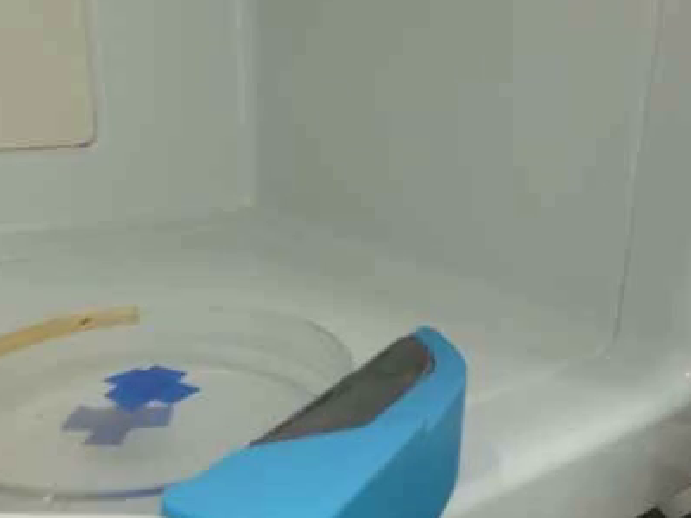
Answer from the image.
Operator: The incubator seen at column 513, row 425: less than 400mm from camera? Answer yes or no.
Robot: yes
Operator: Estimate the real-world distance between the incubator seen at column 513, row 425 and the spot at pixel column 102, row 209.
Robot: It comes to 267mm.
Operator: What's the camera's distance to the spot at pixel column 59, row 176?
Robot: Depth: 372mm.
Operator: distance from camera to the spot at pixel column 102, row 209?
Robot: 386mm, roughly.
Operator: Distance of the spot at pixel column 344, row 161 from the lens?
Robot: The depth is 354mm.
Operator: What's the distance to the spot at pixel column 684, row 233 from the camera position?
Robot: Maybe 210mm.
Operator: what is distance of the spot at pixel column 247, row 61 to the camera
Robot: Depth: 404mm.
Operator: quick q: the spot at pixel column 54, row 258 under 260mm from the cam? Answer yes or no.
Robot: no
